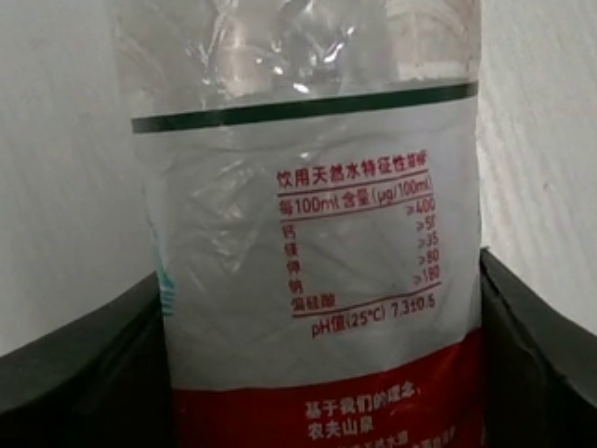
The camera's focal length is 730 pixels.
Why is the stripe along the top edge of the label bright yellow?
It isn't yellow; it's dark green.

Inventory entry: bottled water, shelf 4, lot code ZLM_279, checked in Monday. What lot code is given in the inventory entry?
ZLM_279

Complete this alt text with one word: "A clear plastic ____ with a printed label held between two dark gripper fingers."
Bottle

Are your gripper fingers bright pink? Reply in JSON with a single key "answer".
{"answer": "no"}

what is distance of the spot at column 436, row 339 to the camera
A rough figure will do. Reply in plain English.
The picture puts the spot at column 436, row 339 at a depth of 108 millimeters.

